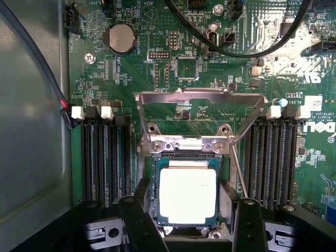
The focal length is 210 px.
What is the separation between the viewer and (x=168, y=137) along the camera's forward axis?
14.7 cm

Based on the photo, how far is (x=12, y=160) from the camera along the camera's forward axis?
105 mm

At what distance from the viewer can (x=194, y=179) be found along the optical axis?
0.15 meters

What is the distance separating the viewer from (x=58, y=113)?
0.485 ft

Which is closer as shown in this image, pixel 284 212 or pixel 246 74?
pixel 284 212

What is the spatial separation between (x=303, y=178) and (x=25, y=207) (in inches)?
7.59

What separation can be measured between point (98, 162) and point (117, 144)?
2.0 cm

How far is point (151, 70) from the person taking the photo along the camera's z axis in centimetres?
15.5

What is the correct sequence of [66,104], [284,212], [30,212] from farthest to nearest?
[66,104] > [30,212] > [284,212]

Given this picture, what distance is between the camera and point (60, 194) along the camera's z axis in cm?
15.3

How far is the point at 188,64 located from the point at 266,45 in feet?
0.20

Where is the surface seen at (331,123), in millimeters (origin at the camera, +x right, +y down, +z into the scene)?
(125, -4, 157)

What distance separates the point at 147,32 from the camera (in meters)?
0.15

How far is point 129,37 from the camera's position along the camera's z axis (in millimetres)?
149

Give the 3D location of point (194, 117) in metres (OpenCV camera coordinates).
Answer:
(0.020, -0.008, 0.158)

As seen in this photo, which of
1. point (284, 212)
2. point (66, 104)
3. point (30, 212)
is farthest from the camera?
point (66, 104)

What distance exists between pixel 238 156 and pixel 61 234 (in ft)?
0.41

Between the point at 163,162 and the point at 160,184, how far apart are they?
0.055 feet

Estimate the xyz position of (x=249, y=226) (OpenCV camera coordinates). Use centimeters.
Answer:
(3.1, 3.8, 7.8)

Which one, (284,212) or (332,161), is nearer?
(284,212)

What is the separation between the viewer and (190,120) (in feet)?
0.52

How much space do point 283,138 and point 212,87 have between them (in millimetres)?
66

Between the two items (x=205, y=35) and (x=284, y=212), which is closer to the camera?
(x=284, y=212)
